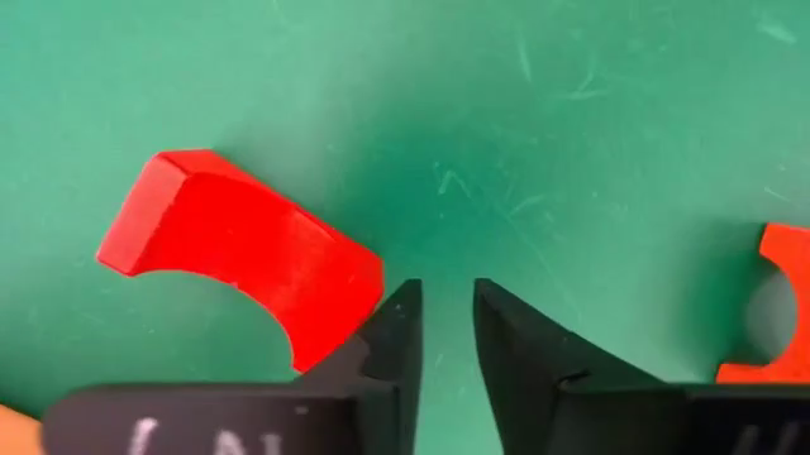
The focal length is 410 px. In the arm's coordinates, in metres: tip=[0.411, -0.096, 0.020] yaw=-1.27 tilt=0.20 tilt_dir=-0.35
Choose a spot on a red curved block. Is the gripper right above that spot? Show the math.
Red curved block: pixel (241, 247)
Going straight down, the gripper lands at: (435, 284)
Gap right in the image ≈ -0.053 m
Gap up in the image ≈ 0.015 m
Image right, in the arm's axes = (cos(yaw), sin(yaw)) = (cos(-1.27), sin(-1.27)) = (0.296, -0.955)
Image up, in the arm's axes = (-sin(yaw), cos(yaw)) = (0.955, 0.296)
Move = gap right * image right + gap up * image up = -0.053 * (0.296, -0.955) + 0.015 * (0.955, 0.296) = (-0.001, 0.055) m
Target = tip + move = (0.411, -0.096) + (-0.001, 0.055) = (0.410, -0.041) m
Distance to move = sqrt((-0.001)^2 + 0.055^2) = 0.055 m
Lined up (within 0.02 m)? 0.055 >= 0.02, so no
